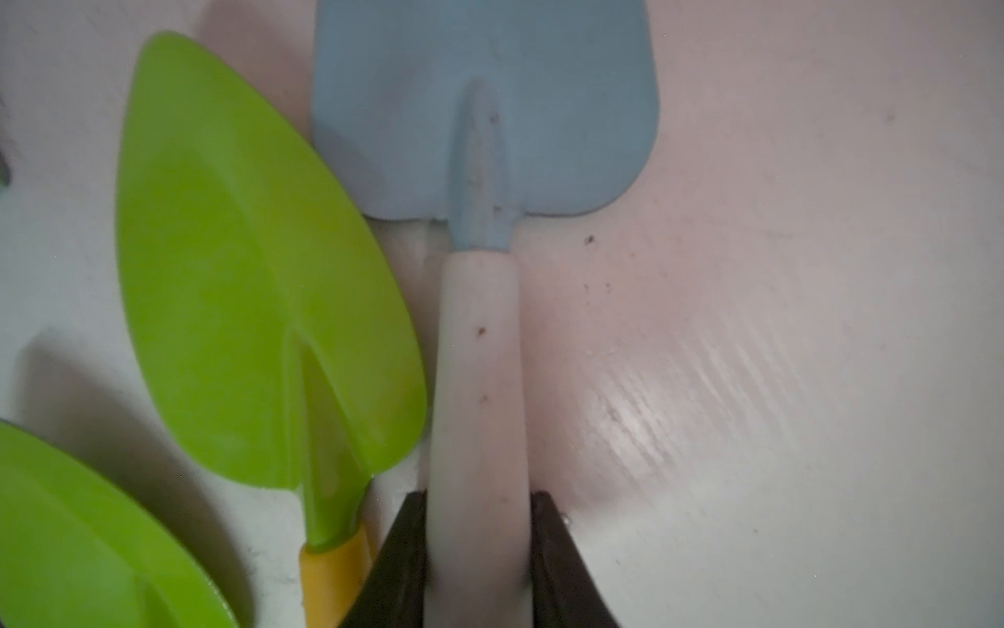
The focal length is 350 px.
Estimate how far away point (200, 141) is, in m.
0.08
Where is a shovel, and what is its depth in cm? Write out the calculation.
Pixel: (273, 334)
Edges: (152, 396), (374, 238)
Size in pixels = √((374 - 152)² + (396 - 238)²) = 272 px
Physical size ≈ 7.0 cm
Distance = focal length · physical size / size in pixels = 350 · 7.0 / 272 = 9.0 cm
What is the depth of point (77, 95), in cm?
8.9
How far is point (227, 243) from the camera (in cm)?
8.1
